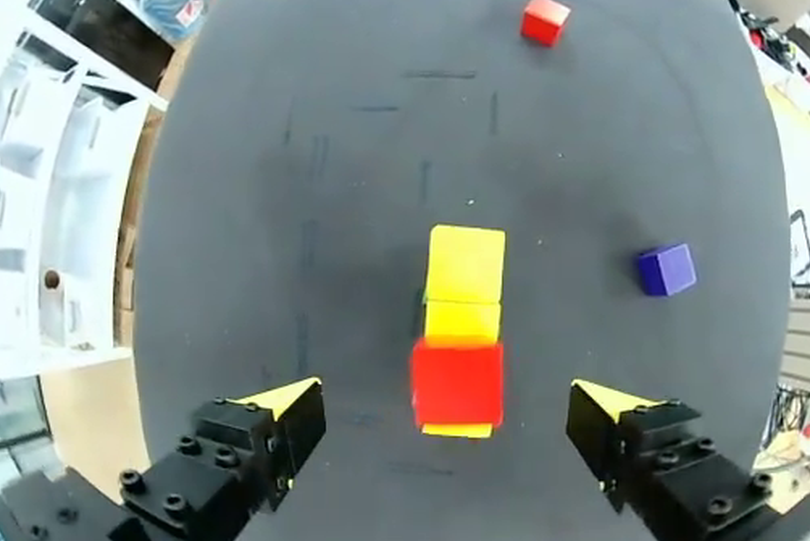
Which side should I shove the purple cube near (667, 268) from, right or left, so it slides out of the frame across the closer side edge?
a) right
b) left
b)
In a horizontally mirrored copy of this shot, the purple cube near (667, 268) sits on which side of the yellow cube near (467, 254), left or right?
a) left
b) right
a)
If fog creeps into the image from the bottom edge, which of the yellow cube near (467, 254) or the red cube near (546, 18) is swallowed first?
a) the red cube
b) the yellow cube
b)
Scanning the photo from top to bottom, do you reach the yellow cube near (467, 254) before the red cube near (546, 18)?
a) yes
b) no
b)
